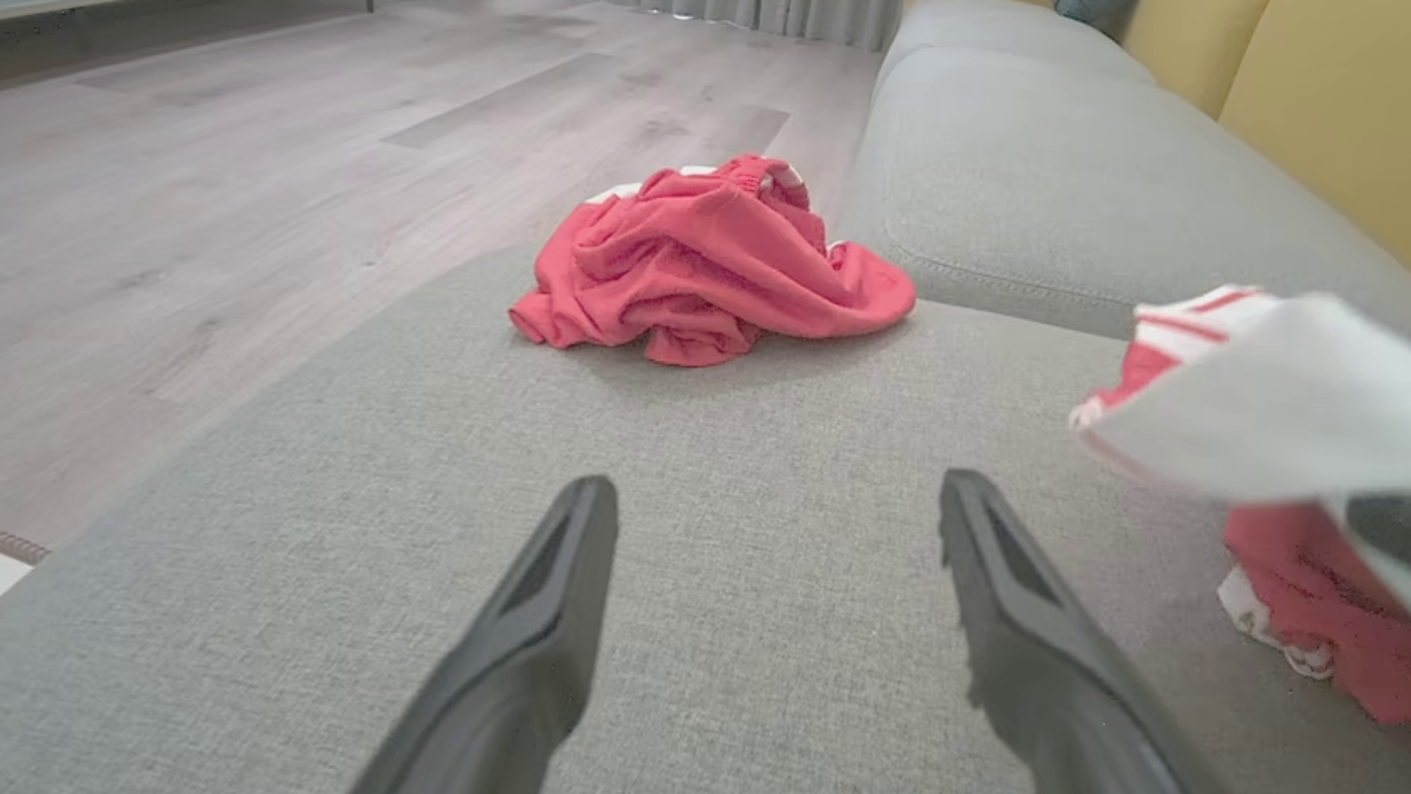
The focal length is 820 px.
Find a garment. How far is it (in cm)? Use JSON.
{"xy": [687, 262], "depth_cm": 35.1}
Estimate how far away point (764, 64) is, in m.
2.961
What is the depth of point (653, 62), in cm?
266.0
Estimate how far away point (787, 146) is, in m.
2.066
